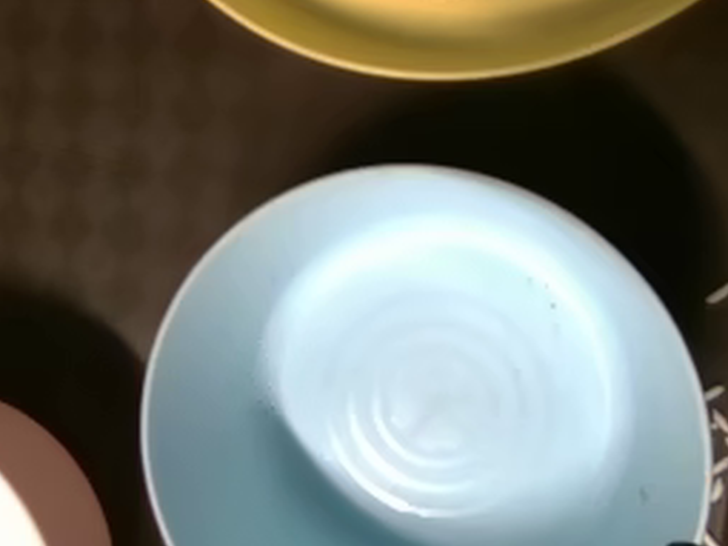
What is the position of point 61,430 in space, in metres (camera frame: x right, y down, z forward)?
(-0.089, 0.046, 0.265)

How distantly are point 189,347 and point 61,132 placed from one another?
0.277ft

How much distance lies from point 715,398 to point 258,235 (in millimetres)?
114

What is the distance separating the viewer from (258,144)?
0.243 metres

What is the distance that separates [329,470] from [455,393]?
4.0 cm

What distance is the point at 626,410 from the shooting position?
8.67 inches

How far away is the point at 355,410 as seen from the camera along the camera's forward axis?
9.57 inches

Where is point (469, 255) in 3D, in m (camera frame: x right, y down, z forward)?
(0.026, -0.004, 0.231)

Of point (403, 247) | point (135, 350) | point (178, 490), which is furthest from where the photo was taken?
point (135, 350)

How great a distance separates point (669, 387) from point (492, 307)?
52 millimetres

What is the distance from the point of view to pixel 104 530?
25.6 cm

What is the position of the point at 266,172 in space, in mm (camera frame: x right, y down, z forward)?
(-26, -26, 243)

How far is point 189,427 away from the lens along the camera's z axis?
218mm

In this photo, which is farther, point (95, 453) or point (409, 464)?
point (95, 453)

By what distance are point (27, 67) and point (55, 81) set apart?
1.0cm

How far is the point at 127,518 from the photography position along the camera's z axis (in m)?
0.263

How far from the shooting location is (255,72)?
241 mm

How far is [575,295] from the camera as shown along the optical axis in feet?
0.731

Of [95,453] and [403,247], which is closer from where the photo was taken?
[403,247]

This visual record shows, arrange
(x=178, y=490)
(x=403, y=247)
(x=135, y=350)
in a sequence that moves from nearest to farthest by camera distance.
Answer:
(x=178, y=490) → (x=403, y=247) → (x=135, y=350)

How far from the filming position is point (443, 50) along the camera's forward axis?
0.223 m

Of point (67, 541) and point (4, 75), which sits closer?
point (67, 541)

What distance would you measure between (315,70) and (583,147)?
0.228 ft
